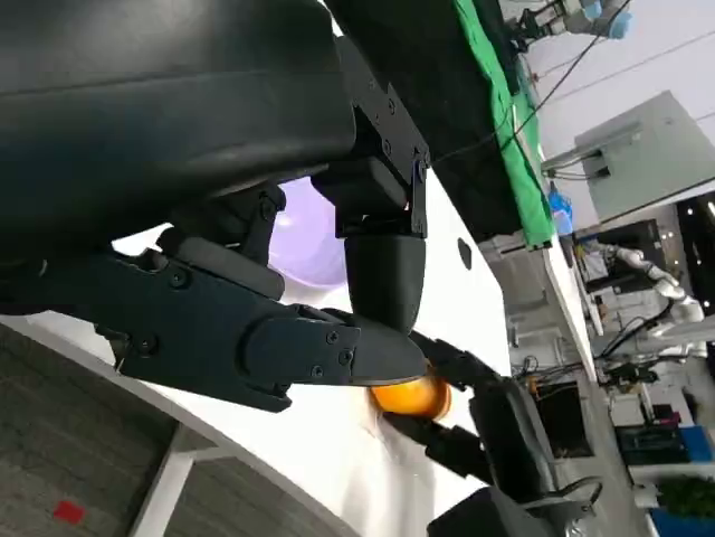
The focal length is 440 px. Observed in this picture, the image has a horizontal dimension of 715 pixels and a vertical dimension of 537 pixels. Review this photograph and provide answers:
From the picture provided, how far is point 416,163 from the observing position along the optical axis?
0.14m

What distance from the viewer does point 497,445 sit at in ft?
1.00

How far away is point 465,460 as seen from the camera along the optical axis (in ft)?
1.14

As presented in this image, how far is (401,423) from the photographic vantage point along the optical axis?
1.220 feet

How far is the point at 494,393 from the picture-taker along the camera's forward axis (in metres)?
0.31

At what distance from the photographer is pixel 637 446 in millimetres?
5019

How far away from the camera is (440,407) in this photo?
14.95 inches

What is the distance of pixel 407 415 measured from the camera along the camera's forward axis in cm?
37.4

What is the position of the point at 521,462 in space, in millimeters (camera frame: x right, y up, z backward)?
(107, -130, -296)

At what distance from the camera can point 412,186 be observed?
133 mm
